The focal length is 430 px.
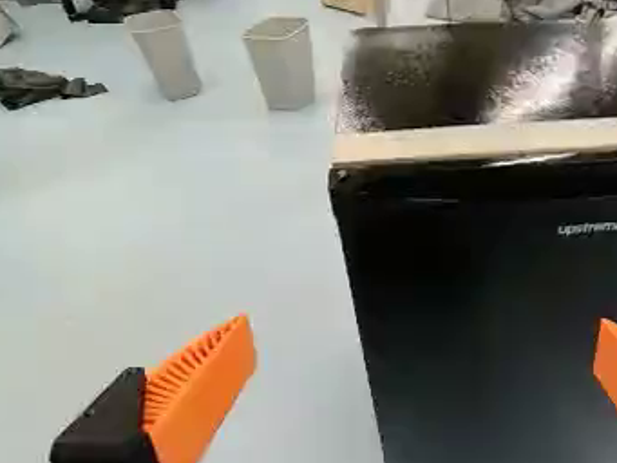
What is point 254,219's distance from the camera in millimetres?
1697

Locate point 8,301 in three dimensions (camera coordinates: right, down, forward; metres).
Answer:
(-0.880, 0.214, 1.595)

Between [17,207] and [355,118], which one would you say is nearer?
[355,118]

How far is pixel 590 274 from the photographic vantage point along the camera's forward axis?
0.387m

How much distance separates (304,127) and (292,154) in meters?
0.252

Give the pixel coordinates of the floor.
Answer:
[160, 252]

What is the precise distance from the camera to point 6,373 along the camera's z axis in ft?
4.469

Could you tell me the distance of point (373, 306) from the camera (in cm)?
45.5

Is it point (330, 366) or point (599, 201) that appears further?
point (330, 366)

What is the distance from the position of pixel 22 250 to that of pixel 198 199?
576mm

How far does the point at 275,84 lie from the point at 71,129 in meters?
1.038

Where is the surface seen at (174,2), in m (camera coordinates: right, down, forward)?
(-1.147, -2.063, 4.356)

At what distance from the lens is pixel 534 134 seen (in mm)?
369

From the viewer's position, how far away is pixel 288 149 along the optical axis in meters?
2.052

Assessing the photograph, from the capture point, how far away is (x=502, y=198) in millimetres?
345

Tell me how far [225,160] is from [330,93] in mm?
772

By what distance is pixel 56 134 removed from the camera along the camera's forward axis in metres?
2.504

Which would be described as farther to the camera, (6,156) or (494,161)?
(6,156)
